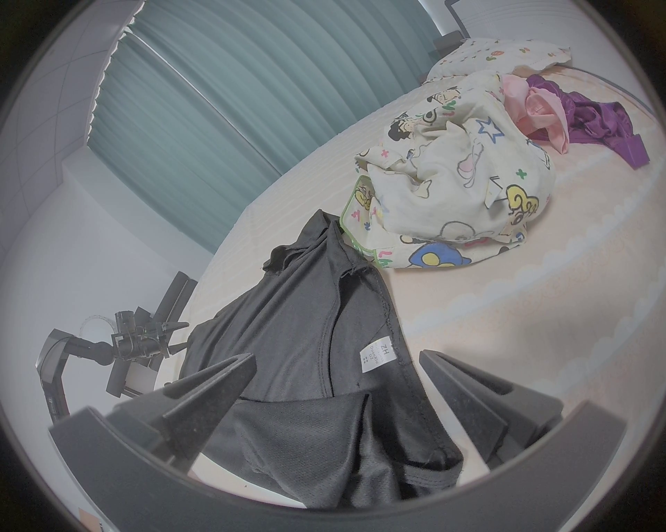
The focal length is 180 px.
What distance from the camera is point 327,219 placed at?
0.936 feet

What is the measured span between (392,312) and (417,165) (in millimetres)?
140

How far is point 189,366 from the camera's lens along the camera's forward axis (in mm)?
330

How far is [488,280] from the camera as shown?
114mm

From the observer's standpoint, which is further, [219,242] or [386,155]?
[219,242]

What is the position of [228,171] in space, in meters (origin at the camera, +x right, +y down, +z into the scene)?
(-1.040, -0.938, 1.503)

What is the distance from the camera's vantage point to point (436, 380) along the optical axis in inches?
2.84

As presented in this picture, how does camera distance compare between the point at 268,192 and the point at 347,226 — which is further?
the point at 268,192

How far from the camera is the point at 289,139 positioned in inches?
49.59

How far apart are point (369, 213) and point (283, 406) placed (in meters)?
0.194

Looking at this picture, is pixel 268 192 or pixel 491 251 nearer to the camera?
pixel 491 251

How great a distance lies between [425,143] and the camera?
0.147 m

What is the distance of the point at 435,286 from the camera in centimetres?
14.1

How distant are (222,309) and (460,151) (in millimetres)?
503

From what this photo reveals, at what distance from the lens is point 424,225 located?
0.119 m

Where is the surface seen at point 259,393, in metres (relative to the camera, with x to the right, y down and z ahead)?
(-0.086, 0.151, 0.176)

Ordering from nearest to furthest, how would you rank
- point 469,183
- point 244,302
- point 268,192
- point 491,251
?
point 469,183 → point 491,251 → point 244,302 → point 268,192

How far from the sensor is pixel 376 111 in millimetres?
790

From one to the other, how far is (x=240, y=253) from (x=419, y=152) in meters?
0.601

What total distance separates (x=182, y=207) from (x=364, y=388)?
2687mm

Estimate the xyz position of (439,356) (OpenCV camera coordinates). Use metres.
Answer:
(0.054, 0.046, 0.078)

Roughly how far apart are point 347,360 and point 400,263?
0.096m

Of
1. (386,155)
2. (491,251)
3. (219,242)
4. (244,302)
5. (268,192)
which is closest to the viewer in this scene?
(491,251)
